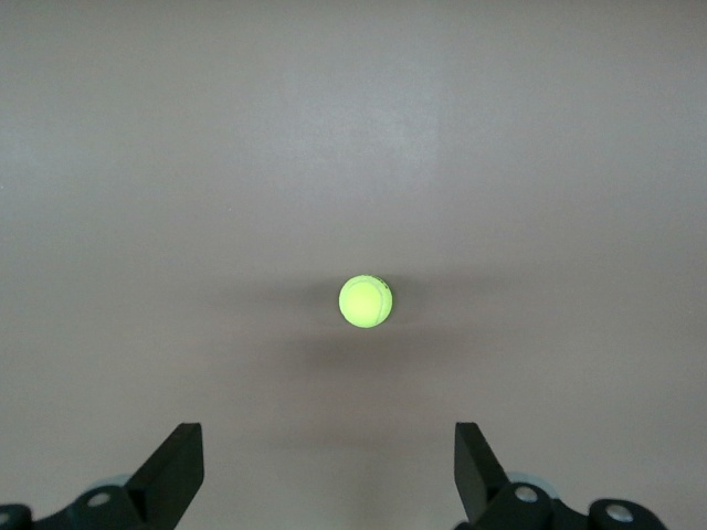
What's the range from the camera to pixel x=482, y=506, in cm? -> Close to 11.7 cm.
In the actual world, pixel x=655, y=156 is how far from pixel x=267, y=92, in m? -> About 0.483 m, straight-line.
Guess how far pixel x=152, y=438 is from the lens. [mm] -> Approximately 612 mm.
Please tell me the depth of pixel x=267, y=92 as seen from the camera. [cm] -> Its depth is about 52.8 cm.
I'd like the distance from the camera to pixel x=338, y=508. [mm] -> Around 615 mm.
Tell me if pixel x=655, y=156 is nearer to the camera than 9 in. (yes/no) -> no
